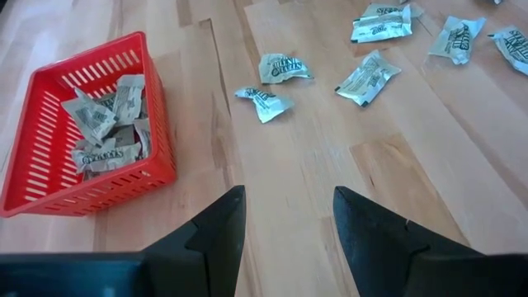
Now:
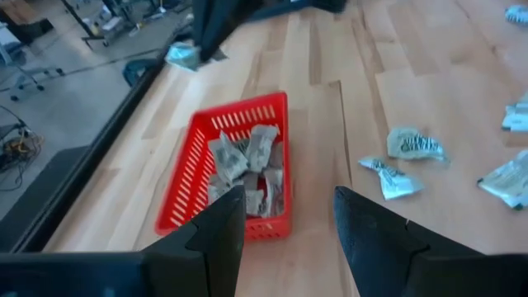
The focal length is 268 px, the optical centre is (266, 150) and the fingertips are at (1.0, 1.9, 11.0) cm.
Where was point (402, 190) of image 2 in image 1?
[274, 111]
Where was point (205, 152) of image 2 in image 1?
[64, 116]
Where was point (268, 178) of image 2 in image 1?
[138, 127]
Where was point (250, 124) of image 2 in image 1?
[113, 75]
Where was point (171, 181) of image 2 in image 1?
[13, 154]
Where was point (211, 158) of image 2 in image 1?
[72, 122]
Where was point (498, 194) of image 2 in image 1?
[350, 97]
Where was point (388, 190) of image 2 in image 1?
[263, 114]
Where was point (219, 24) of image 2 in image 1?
out of view
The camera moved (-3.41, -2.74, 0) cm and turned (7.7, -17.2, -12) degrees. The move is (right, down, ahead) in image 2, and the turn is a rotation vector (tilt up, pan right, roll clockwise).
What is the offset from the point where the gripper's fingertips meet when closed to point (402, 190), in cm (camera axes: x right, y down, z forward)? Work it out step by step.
Match in image 1: (274, 111)
Lens distortion: small
Without the rotation = (274, 111) rotated by (-7.7, 17.2, 12) degrees = (362, 157)
Parallax in x = 362 - 402 = -40 px
Pixels from centre = 362 - 266 = 96 px
Depth = (focal length * move right - pixels from centre * move ahead) / parallax = (268 * (-3.41) - 96 * 0) / (-40) = (-913.88 - 0) / (-40) = -913.88 / (-40) = 22.8 cm
Right of the camera = (x - centre x) * depth / focal length = (402 - 266) * 22.8 / 268 = 11.6 cm
Down from the camera = (y - centre y) * depth / focal length = (190 - 150) * 22.8 / 268 = 3.4 cm
From the fingertips = (right, down, depth) - fingertips = (11.6, 3.4, 22.8) - (1.0, 1.9, 11.0) = (10.6, 1.5, 11.8) cm
Between the fingers? no
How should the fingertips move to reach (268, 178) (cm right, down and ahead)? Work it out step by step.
Match in image 1: (138, 127)
Lens distortion: small
Without the rotation = (138, 127) rotated by (-7.7, 17.2, 12) degrees = (230, 148)
Parallax in x = 230 - 268 = -38 px
Pixels from centre = 230 - 266 = -36 px
Depth = (focal length * move right - pixels from centre * move ahead) / parallax = (268 * (-3.41) - (-36) * 0) / (-38) = (-913.88 - 0) / (-38) = -913.88 / (-38) = 24.0 cm
Right of the camera = (x - centre x) * depth / focal length = (268 - 266) * 24.0 / 268 = 0.2 cm
Down from the camera = (y - centre y) * depth / focal length = (178 - 150) * 24.0 / 268 = 2.5 cm
From the fingertips = (right, down, depth) - fingertips = (0.2, 2.5, 24.0) - (1.0, 1.9, 11.0) = (-0.8, 0.6, 13.0) cm
Between the fingers? no
